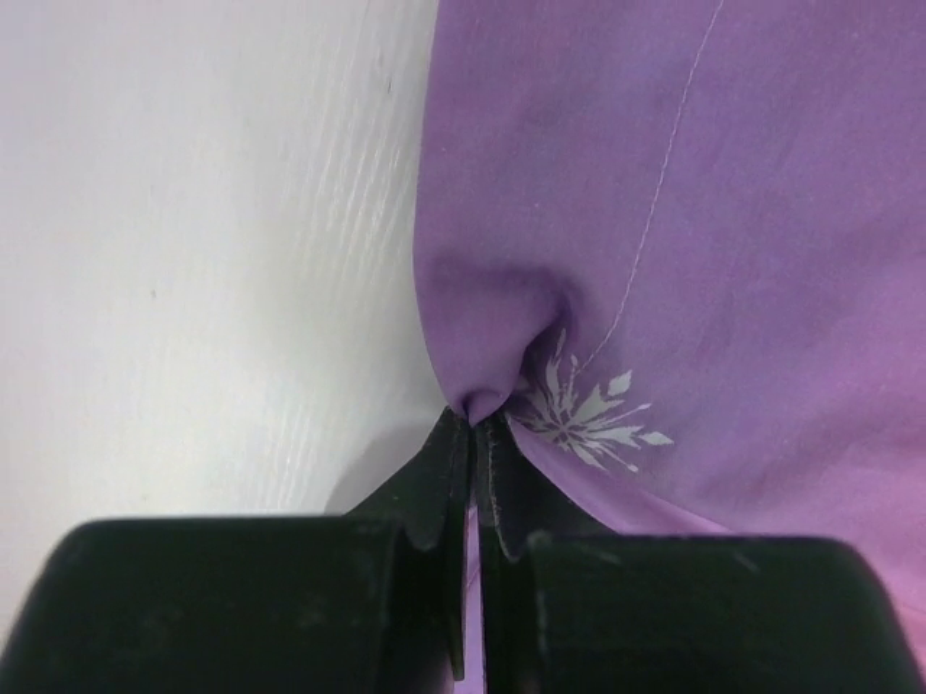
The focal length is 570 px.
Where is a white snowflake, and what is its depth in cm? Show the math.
Pixel: (589, 427)
Opposite edges: (543, 379), (658, 446)
Span in pixels = sqrt((658 - 543)**2 + (446 - 379)**2) = 133 px
Physical span ~ 3.2 cm
Distance from the camera = focal length * physical span / span in pixels = 570 * 3.2 / 133 = 13.7 cm
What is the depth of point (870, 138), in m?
0.10
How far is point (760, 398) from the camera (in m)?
0.13
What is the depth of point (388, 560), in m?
0.04
